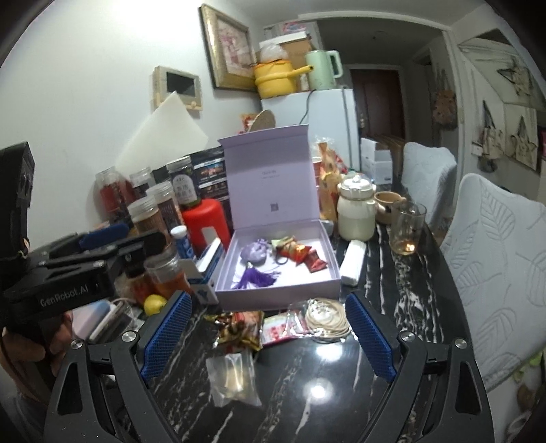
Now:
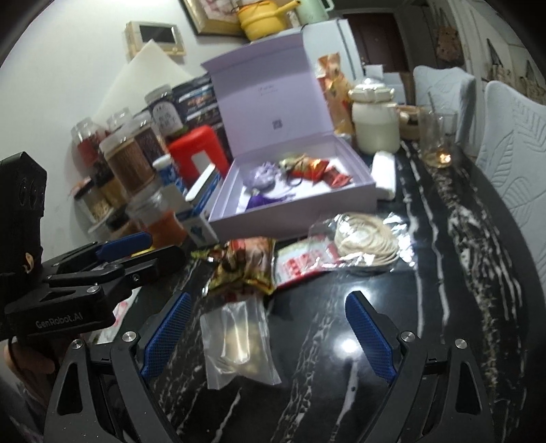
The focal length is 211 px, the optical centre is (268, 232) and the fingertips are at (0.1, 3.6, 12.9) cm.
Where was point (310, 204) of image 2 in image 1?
[290, 289]
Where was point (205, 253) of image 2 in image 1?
[213, 317]
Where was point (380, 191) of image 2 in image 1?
[346, 279]
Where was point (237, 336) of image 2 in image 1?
[236, 375]
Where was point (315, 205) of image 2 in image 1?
[294, 290]
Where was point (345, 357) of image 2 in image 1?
[303, 394]
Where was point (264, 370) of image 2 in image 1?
[250, 397]
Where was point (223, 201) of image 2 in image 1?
[225, 272]
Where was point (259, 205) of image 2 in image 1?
[251, 278]
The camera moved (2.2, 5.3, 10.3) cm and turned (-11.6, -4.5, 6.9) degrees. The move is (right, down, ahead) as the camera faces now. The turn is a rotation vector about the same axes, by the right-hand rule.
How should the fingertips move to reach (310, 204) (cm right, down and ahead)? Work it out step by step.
Same point in image 1: (290, 289)
Lens distortion: too large to triangulate
Depth: about 24.5 cm
Right of the camera: about 4.9 cm
Down from the camera: about -3.4 cm
Offset = (right, down, depth) - fingertips = (4.9, -3.4, 24.5) - (0.1, 3.6, 12.9) = (4.8, -7.0, 11.6) cm
Between the fingers? no
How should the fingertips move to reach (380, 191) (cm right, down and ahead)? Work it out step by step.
Same point in image 1: (346, 279)
Lens distortion: too large to triangulate
Depth: about 27.2 cm
Right of the camera: about 16.3 cm
Down from the camera: about -6.0 cm
Offset = (right, down, depth) - fingertips = (16.3, -6.0, 27.2) - (0.1, 3.6, 12.9) = (16.2, -9.6, 14.3) cm
Between the fingers? no
